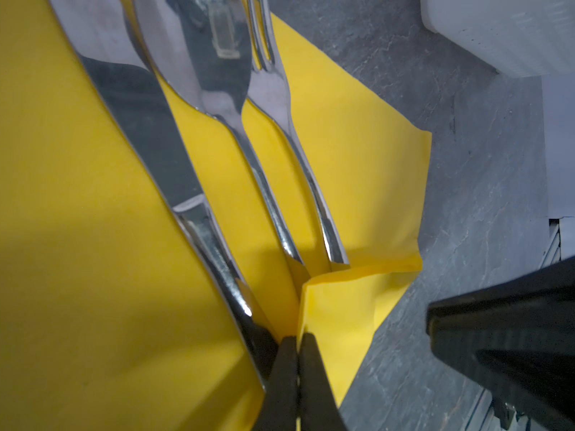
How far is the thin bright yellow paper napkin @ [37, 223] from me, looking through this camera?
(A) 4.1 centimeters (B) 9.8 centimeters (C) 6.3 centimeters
(C)
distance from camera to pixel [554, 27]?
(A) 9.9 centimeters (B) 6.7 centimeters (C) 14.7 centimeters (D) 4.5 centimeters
(C)
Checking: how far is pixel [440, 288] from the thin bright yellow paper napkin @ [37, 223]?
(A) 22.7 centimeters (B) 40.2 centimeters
(A)
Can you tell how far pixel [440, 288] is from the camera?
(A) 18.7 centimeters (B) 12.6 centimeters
(A)
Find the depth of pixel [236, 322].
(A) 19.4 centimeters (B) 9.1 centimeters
(B)
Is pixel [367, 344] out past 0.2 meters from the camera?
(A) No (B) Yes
(A)
